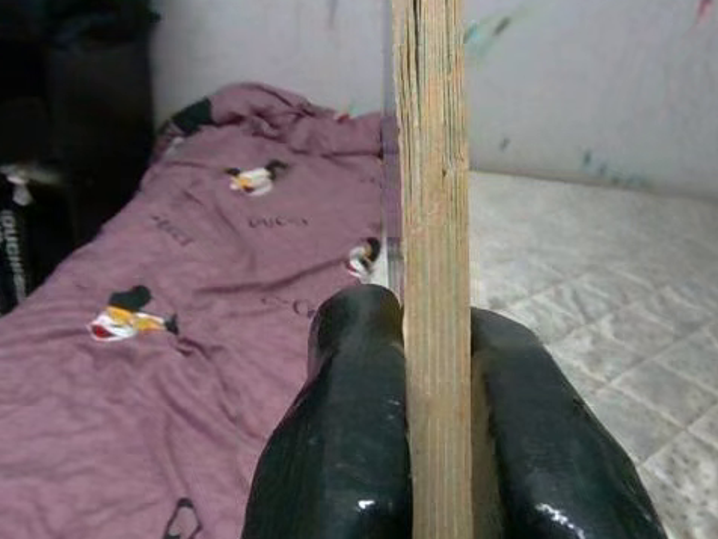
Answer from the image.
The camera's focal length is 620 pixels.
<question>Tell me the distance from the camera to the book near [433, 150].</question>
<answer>Roughly 78 millimetres.</answer>
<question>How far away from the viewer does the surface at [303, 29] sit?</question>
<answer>About 1286 millimetres.</answer>
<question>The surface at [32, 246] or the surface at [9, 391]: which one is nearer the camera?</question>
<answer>Closer: the surface at [9, 391]</answer>
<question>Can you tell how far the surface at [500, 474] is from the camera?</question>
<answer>Approximately 60 millimetres.</answer>
